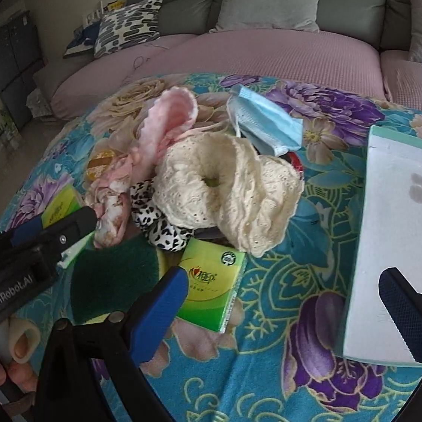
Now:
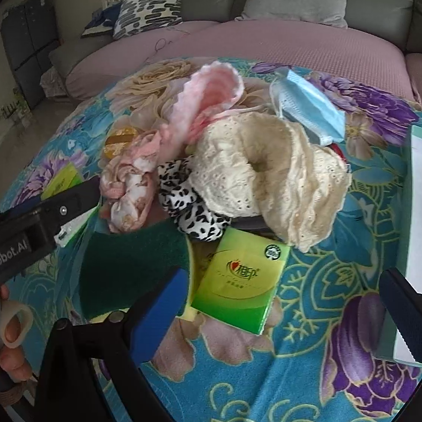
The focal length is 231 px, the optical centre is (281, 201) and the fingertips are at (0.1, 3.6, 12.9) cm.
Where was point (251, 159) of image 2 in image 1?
[208, 175]
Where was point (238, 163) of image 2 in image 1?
[192, 181]
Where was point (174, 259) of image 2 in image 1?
[146, 269]
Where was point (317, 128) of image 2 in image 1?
[272, 139]
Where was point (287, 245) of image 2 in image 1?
[240, 251]
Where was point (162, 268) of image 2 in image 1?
[138, 277]
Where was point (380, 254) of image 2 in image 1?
[336, 255]
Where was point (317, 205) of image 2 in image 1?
[273, 212]
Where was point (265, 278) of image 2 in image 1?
[222, 281]
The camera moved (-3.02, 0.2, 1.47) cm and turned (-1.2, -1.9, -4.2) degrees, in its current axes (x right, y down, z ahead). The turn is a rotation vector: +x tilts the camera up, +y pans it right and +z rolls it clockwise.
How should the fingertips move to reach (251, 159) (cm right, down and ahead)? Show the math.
Match in image 1: (208, 175)
Lens distortion: too large to triangulate
Depth ≈ 16.7 cm
Right of the camera = (x - centre x) · depth / focal length = (251 - 281) · 16.7 / 231 = -2.2 cm
Down from the camera = (y - centre y) · depth / focal length = (159 - 201) · 16.7 / 231 = -3.0 cm
Offset = (right, down, depth) - fingertips = (-2.2, -3.0, 16.7) - (0.1, 3.6, 12.9) = (-2.3, -6.6, 3.8) cm
Would the fingertips close on that exact spot? no
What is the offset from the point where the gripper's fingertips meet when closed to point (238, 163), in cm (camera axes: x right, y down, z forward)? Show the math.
Match in image 1: (192, 181)
Lens distortion: too large to triangulate
Depth ≈ 14.3 cm
Right of the camera = (x - centre x) · depth / focal length = (238 - 281) · 14.3 / 231 = -2.7 cm
Down from the camera = (y - centre y) · depth / focal length = (163 - 201) · 14.3 / 231 = -2.4 cm
Offset = (right, down, depth) - fingertips = (-2.7, -2.4, 14.3) - (0.1, 3.6, 12.9) = (-2.8, -6.0, 1.4) cm
Would the fingertips close on that exact spot? no
